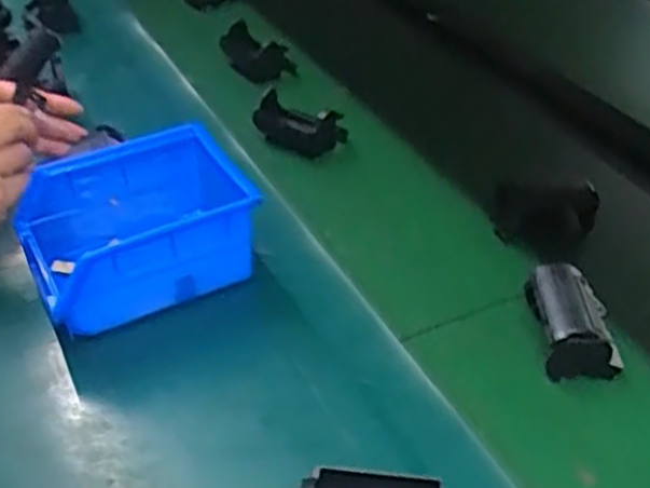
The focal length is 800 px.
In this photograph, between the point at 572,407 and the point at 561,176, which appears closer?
the point at 572,407

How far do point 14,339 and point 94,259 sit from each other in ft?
0.412

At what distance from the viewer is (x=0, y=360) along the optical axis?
0.516 metres

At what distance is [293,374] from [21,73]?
1.398ft

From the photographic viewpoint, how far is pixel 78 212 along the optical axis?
549mm

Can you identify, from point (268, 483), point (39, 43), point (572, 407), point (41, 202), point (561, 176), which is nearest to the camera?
point (268, 483)

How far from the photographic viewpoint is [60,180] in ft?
1.750

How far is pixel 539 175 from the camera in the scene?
591mm

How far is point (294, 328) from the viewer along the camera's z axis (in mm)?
512

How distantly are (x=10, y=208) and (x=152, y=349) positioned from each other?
0.137m

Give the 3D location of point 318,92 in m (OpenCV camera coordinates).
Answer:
(-0.007, -0.157, 0.827)

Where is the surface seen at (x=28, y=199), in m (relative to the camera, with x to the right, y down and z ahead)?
(-0.194, -0.029, 0.521)

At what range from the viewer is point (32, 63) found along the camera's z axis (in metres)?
0.715

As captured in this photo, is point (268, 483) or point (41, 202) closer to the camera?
point (268, 483)

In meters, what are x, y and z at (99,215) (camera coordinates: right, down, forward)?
(-0.160, -0.020, 0.564)

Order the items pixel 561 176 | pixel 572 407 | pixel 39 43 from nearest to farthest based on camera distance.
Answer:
pixel 572 407, pixel 561 176, pixel 39 43

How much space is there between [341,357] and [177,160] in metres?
0.196

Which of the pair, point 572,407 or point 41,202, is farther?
point 41,202

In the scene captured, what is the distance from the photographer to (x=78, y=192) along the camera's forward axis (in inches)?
21.24

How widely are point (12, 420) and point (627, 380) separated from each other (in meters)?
0.368

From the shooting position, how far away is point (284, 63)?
79.3 cm

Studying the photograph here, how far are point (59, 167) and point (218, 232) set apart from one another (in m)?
0.127

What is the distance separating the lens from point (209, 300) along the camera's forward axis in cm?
53.9
